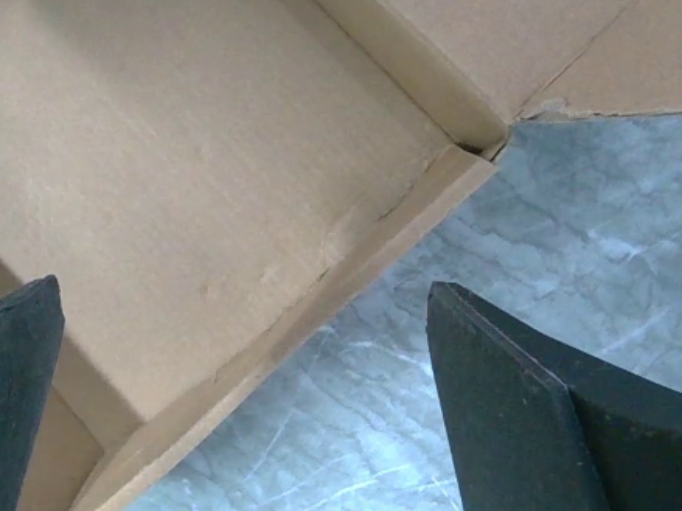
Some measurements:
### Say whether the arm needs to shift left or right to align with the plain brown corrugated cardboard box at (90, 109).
Left.

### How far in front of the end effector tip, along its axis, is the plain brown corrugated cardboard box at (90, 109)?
Approx. 11.3 cm.

